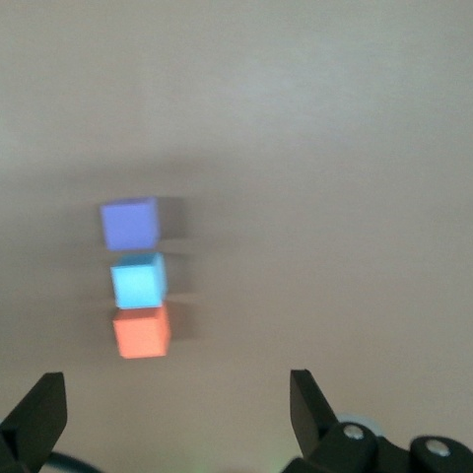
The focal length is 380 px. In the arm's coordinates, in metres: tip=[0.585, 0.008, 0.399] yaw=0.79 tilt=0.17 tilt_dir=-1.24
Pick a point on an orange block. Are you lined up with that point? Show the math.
Orange block: pixel (143, 329)
Going straight down, the gripper lands at: (214, 203)
Error right in the image ≈ -0.102 m
Error up in the image ≈ -0.176 m
Image right, in the arm's axes = (cos(yaw), sin(yaw)) = (cos(0.79), sin(0.79)) = (0.704, 0.710)
Image up, in the arm's axes = (-sin(yaw), cos(yaw)) = (-0.710, 0.704)
Move = error right * image right + error up * image up = -0.102 * (0.704, 0.710) + (-0.176) * (-0.710, 0.704) = (0.053, -0.196) m
New position = tip + move = (0.585, 0.008) + (0.053, -0.196) = (0.638, -0.188) m
Length of the move = sqrt(0.053^2 + (-0.196)^2) = 0.203 m
Lined up (within 0.02 m)? 0.203 >= 0.02, so no
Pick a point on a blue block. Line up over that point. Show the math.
Blue block: pixel (138, 275)
Going straight down, the gripper lands at: (214, 203)
Error right in the image ≈ -0.105 m
Error up in the image ≈ -0.093 m
Image right, in the arm's axes = (cos(yaw), sin(yaw)) = (cos(0.79), sin(0.79)) = (0.704, 0.710)
Image up, in the arm's axes = (-sin(yaw), cos(yaw)) = (-0.710, 0.704)
Move = error right * image right + error up * image up = -0.105 * (0.704, 0.710) + (-0.093) * (-0.710, 0.704) = (-0.008, -0.140) m
New position = tip + move = (0.585, 0.008) + (-0.008, -0.140) = (0.577, -0.132) m
Length of the move = sqrt((-0.008)^2 + (-0.140)^2) = 0.140 m
Lined up to begin with (within 0.02 m)? 0.140 >= 0.02, so no
